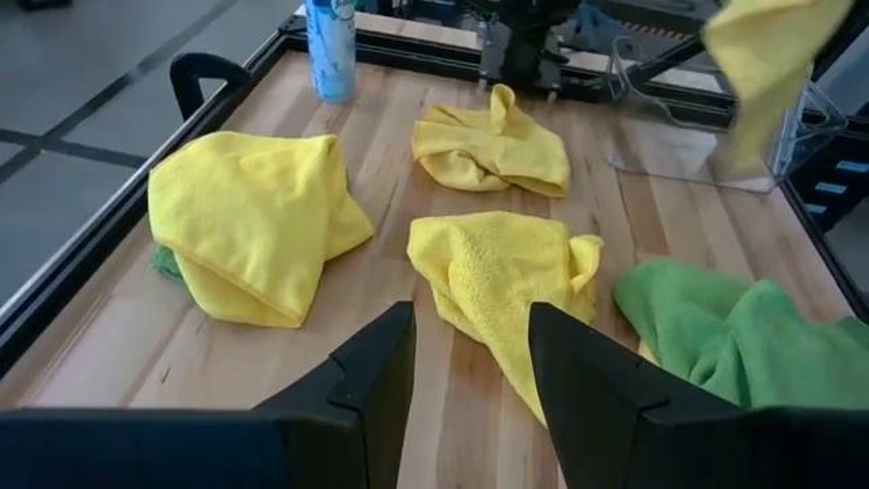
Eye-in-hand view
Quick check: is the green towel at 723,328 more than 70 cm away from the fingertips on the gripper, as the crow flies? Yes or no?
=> No
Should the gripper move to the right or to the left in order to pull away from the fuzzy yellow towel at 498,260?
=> Left
